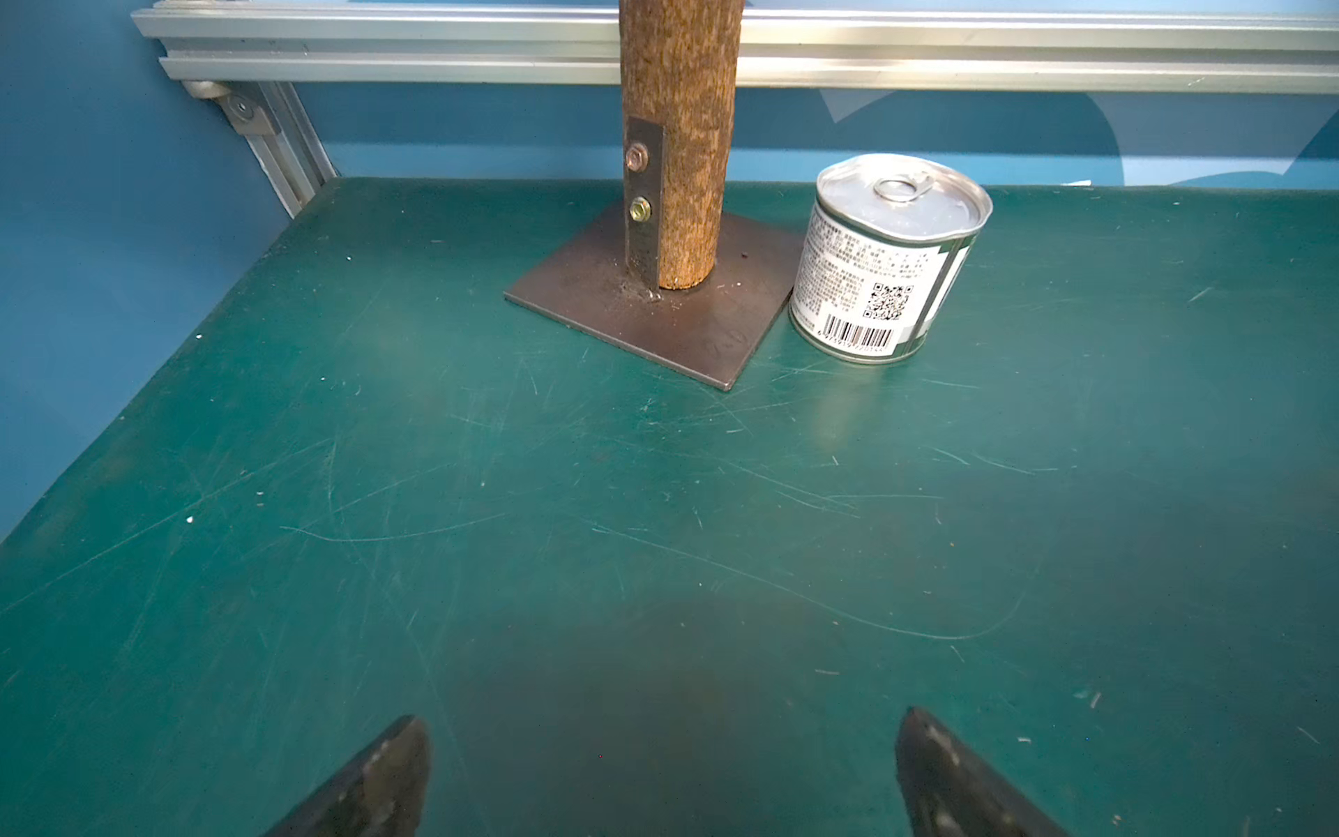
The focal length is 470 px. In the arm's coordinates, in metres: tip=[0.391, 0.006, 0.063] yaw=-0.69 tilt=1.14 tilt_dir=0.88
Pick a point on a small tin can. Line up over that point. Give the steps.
Small tin can: at (899, 216)
Spot straight below the gripper: (660, 759)
Gap right in the image ≈ 0.101 m
Gap up in the image ≈ 0.171 m
Image right, in the arm's axes = (cos(yaw), sin(yaw)) = (cos(-0.69), sin(-0.69)) = (0.771, -0.637)
Image up, in the arm's axes = (-sin(yaw), cos(yaw)) = (0.637, 0.771)
Move = gap right × image right + gap up × image up = 0.101 × (0.771, -0.637) + 0.171 × (0.637, 0.771) = (0.187, 0.068) m
New position = tip + move = (0.391, 0.006) + (0.187, 0.068) = (0.578, 0.074) m
Distance to move = √(0.187² + 0.068²) = 0.199 m
Lined up already (within 0.02 m)? 0.199 ≥ 0.02, so no
